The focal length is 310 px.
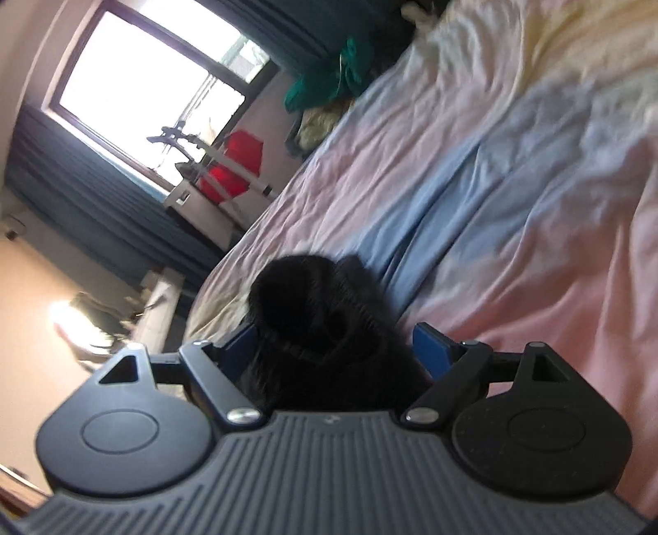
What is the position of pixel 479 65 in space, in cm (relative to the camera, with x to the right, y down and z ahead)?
(23.2, -30.8, 38.3)

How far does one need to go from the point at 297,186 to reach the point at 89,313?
1872 millimetres

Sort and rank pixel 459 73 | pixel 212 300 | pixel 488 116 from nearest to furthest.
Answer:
pixel 488 116
pixel 459 73
pixel 212 300

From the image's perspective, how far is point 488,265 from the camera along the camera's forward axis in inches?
8.71

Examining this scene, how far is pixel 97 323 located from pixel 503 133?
228.2 centimetres

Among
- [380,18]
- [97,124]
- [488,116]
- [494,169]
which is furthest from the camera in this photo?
[97,124]

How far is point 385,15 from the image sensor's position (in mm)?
1314

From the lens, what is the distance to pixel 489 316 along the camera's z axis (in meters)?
0.199

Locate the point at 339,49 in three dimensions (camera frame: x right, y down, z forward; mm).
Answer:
(27, -1152, 1425)

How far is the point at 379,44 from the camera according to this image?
111.4 cm

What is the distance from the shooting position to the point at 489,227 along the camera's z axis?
0.239m

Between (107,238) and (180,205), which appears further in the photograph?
(107,238)

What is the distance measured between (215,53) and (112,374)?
207.9cm

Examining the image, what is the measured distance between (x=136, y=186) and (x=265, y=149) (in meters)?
0.912

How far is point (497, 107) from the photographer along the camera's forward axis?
0.310 m

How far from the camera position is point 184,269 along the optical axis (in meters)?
2.028

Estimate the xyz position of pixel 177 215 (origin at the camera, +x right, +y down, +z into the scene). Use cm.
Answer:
(-63.3, -16.9, 111.4)

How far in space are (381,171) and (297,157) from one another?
1.213 meters

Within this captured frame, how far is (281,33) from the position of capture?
4.397 feet

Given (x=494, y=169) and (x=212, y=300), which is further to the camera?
(x=212, y=300)

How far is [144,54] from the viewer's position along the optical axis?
1397 mm

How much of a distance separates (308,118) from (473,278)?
1.453 metres

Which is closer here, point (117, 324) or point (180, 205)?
point (180, 205)
